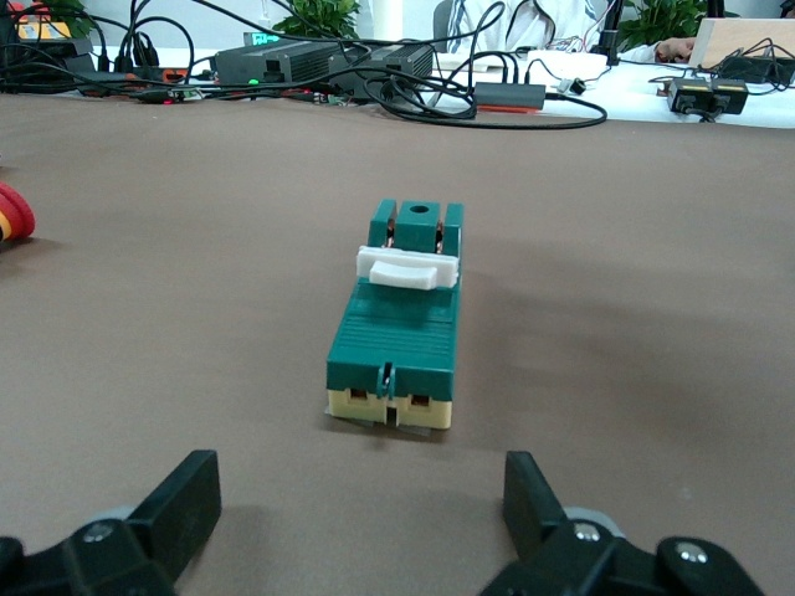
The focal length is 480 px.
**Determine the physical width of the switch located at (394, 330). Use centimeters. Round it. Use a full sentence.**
The estimated width of the switch located at (394, 330) is 4 cm.

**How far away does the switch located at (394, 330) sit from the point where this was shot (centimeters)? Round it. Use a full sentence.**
From the lens, the switch located at (394, 330) is about 17 cm away.

